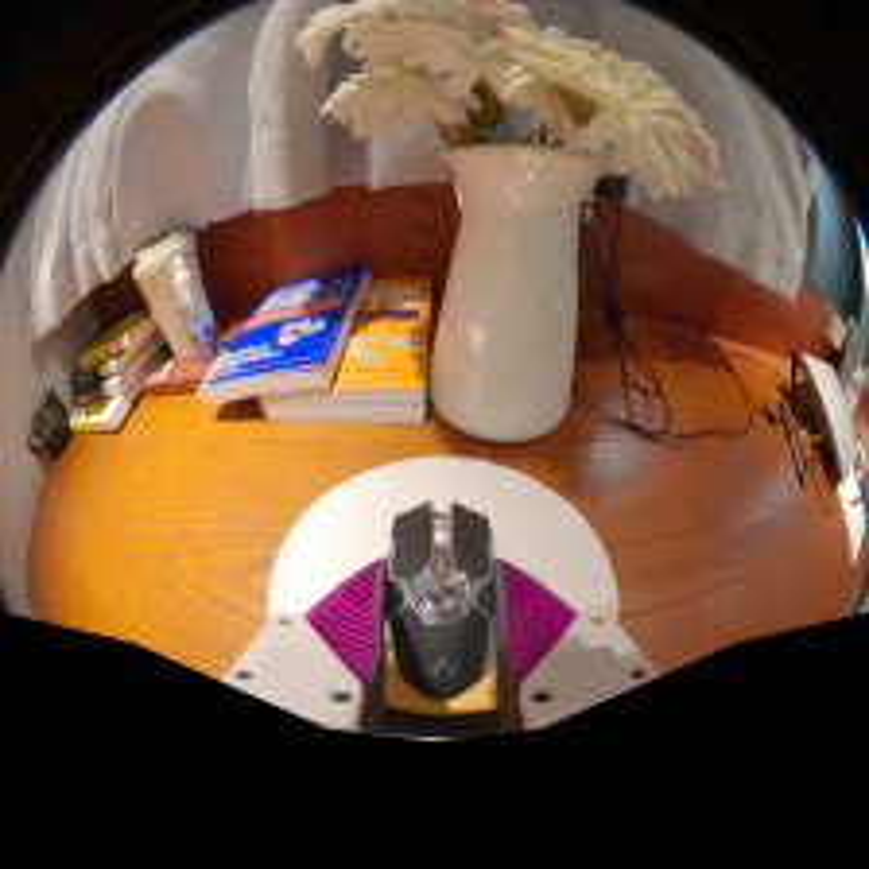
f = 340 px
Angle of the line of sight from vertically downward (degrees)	41 degrees
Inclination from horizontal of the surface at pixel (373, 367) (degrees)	2 degrees
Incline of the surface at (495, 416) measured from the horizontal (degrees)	77 degrees
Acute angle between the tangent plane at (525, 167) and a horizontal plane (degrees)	51 degrees
